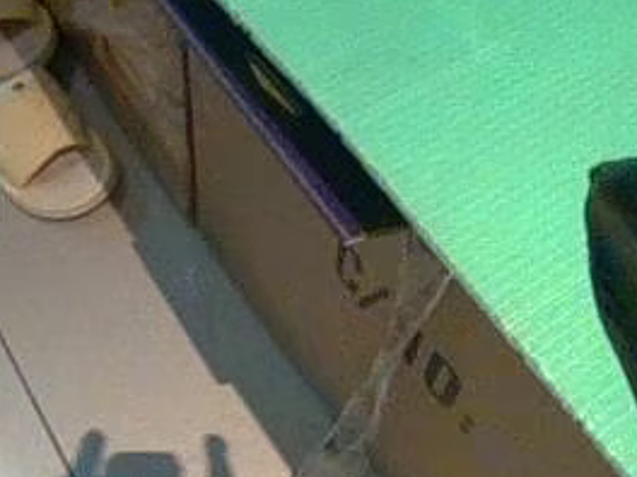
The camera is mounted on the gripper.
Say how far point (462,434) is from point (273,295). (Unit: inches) Approx. 9.3 inches.
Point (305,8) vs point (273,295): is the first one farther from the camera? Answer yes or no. No.
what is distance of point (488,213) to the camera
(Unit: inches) Approx. 9.9 inches.
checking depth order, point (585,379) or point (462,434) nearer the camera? Point (585,379).
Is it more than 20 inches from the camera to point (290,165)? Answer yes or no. No.
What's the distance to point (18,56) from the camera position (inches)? Approx. 35.0 inches.
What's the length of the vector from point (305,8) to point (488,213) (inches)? Approx. 3.1 inches.
